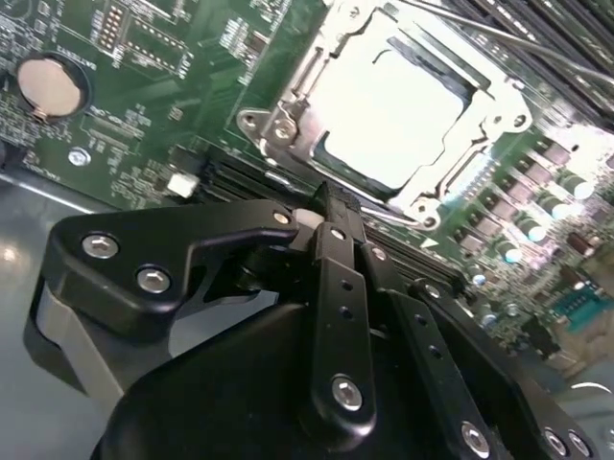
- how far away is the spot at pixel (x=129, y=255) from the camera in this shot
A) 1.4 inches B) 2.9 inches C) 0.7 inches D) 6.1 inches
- B
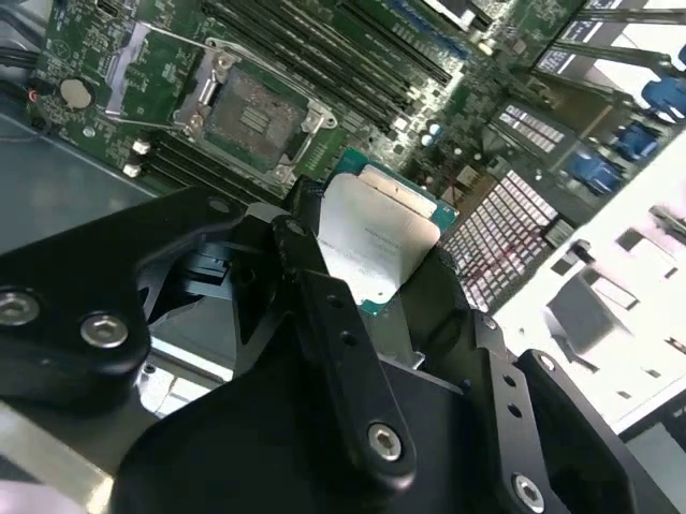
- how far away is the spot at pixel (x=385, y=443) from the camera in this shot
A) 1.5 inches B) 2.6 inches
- B
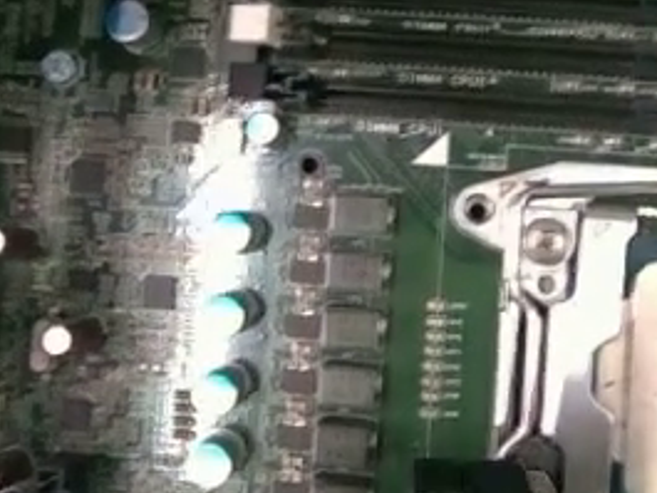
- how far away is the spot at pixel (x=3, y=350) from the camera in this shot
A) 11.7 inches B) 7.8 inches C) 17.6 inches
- B
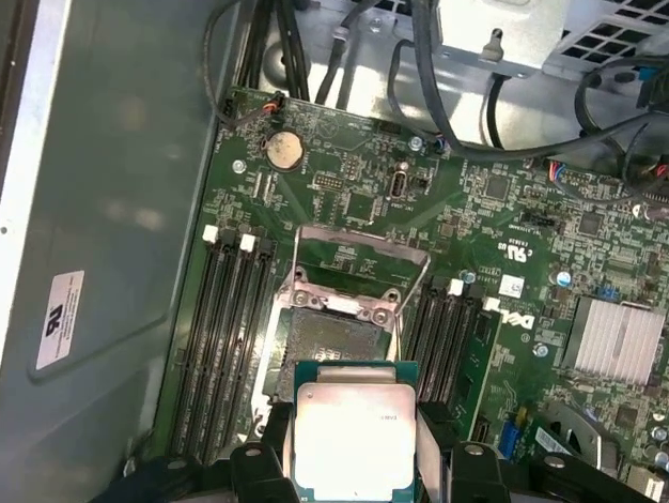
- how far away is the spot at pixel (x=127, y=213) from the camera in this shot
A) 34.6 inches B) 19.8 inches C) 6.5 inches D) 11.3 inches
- C
